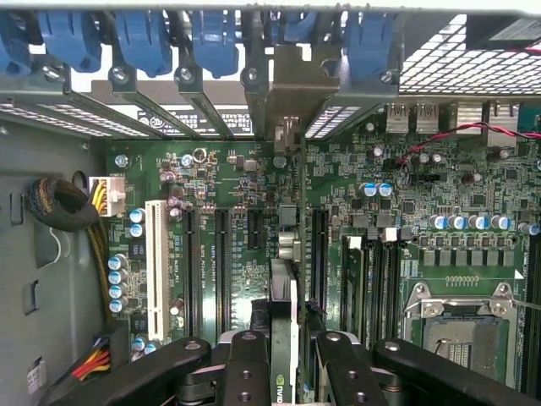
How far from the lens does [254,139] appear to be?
20.9 cm

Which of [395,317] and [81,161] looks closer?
[81,161]

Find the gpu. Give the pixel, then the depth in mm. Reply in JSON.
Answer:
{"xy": [283, 339], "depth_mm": 128}

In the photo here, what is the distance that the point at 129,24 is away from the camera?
0.085 m

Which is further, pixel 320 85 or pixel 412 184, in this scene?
pixel 412 184

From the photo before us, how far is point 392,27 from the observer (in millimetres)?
85

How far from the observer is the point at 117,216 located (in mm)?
210

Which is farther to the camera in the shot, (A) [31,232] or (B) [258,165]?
(B) [258,165]

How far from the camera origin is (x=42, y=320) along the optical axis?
0.535ft

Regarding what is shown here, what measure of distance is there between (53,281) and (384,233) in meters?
0.184

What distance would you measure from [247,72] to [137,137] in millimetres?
121

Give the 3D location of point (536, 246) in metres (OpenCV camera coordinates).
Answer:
(0.174, 0.026, 0.214)

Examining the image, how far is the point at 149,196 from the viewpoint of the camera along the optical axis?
0.211 metres

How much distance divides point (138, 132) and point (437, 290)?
8.24 inches

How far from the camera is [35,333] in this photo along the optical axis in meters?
0.158

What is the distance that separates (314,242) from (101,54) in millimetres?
155

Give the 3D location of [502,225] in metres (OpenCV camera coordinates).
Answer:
(0.147, 0.012, 0.208)

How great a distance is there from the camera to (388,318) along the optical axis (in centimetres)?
21.7
